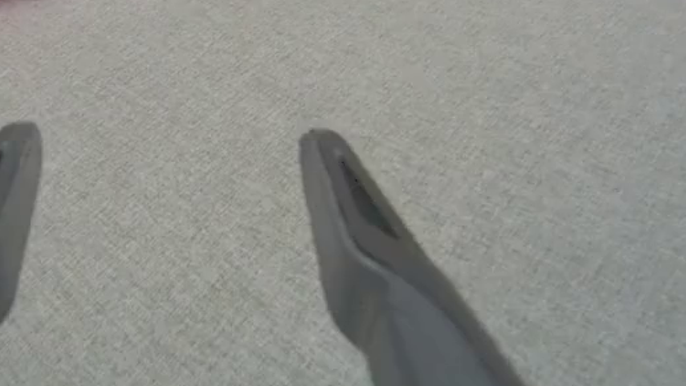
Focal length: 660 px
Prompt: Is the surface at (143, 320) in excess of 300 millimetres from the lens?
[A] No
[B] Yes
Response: [A] No

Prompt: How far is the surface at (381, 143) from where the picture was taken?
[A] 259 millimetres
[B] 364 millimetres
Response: [A] 259 millimetres

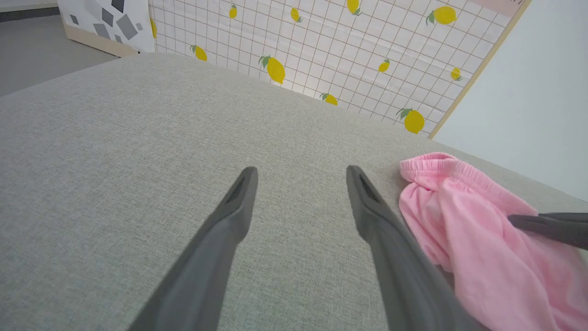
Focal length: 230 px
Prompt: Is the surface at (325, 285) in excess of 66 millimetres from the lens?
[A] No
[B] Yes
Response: [B] Yes

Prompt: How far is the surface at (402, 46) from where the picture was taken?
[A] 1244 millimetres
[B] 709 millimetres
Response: [B] 709 millimetres

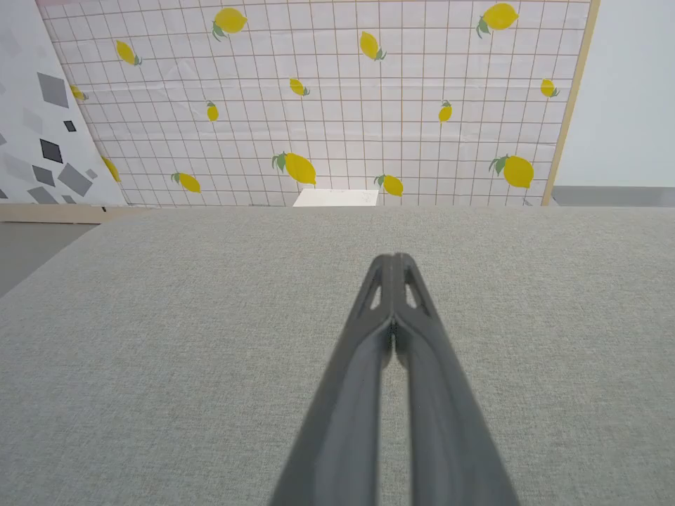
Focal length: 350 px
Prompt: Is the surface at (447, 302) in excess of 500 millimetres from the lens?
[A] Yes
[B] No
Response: [B] No

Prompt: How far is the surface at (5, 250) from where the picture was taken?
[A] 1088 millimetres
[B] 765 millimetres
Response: [A] 1088 millimetres

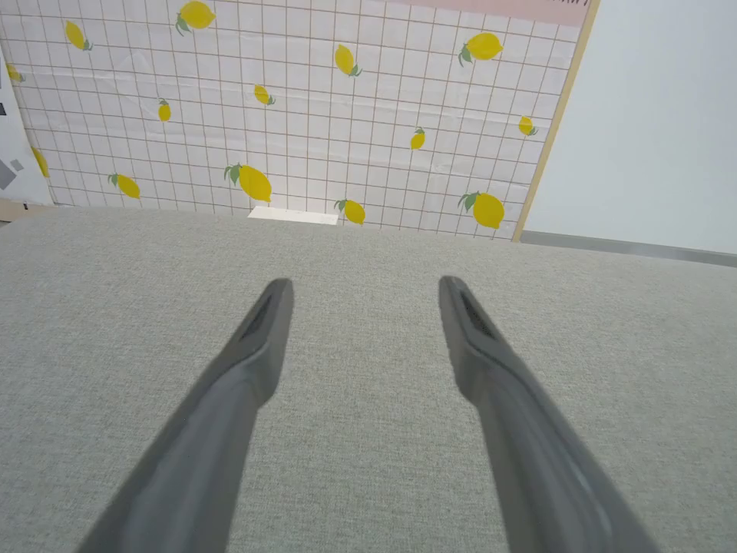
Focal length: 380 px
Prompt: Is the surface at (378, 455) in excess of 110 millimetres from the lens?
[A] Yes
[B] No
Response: [A] Yes

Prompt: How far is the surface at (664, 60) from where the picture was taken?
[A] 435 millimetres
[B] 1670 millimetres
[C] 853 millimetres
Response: [C] 853 millimetres

